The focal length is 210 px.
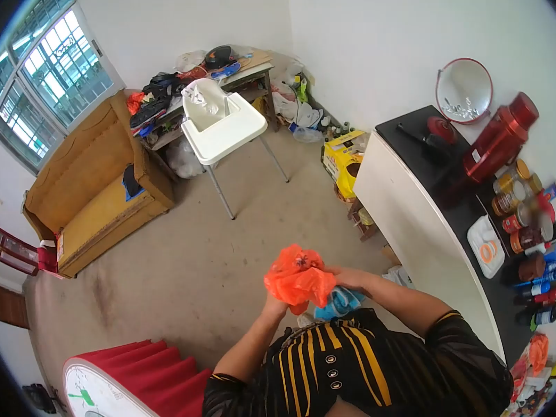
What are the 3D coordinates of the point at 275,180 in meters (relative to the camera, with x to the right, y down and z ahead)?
(-0.019, -0.219, 1.639)

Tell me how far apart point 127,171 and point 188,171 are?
53.9cm

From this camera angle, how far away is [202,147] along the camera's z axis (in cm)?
95.8

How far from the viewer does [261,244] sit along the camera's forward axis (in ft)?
4.791

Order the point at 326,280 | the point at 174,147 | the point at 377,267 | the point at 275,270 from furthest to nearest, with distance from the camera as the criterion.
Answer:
the point at 174,147
the point at 377,267
the point at 275,270
the point at 326,280

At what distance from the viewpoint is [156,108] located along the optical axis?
1143 mm

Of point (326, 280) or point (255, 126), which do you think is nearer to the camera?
point (326, 280)

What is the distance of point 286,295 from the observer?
1.191ft

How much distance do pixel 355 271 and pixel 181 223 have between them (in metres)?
1.525

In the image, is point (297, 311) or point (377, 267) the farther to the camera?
point (377, 267)

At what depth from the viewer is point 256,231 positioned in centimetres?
149.5

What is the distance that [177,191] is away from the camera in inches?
66.06

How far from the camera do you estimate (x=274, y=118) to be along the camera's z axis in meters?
1.642

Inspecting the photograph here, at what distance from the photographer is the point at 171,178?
1626 mm

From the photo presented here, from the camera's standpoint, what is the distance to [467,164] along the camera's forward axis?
1.942 feet

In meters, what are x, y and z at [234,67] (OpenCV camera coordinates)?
(-0.314, -0.961, 1.210)

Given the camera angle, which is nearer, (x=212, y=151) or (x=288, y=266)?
(x=288, y=266)

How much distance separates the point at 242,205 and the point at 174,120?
2.746 ft

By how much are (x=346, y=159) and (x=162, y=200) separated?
52.59 inches

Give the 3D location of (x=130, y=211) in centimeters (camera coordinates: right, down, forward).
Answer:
(-113.1, 3.0, 134.2)

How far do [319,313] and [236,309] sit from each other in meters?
1.074

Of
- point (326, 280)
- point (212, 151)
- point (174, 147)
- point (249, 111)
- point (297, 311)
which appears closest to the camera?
point (326, 280)

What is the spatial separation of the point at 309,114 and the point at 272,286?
1.711 meters
